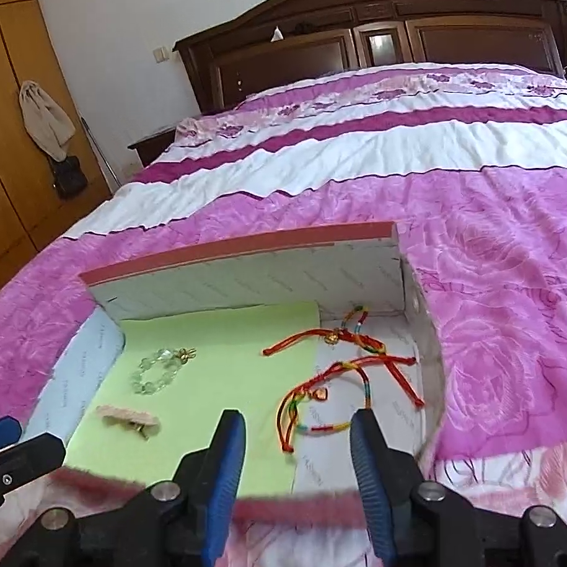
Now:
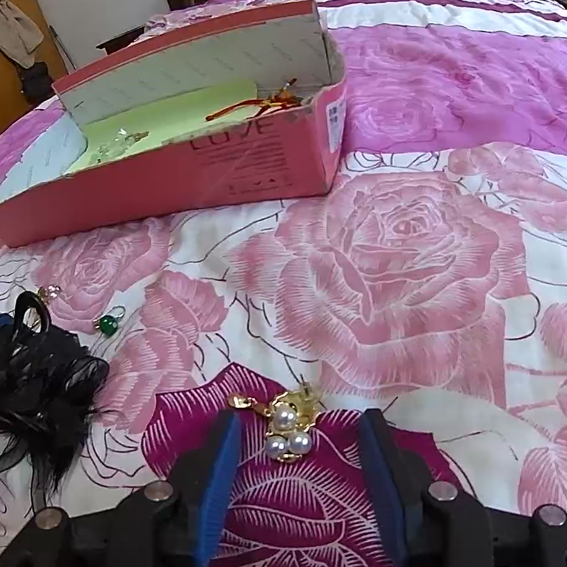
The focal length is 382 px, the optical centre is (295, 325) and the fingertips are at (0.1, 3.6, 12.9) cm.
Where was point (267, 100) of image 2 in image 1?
[335, 332]
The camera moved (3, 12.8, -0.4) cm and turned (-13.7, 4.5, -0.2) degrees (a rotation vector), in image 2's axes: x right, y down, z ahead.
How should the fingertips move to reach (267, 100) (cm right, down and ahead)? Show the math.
In image 1: (335, 332)
Lens distortion: too large to triangulate
Depth ≈ 27.6 cm
Right of the camera ≈ -2.3 cm
Down from the camera ≈ -18.6 cm
From the fingertips = (right, down, depth) - fingertips = (-2.3, -18.6, 27.6) - (0.1, 3.6, 12.9) = (-2.4, -22.2, 14.7) cm
Between the fingers? no
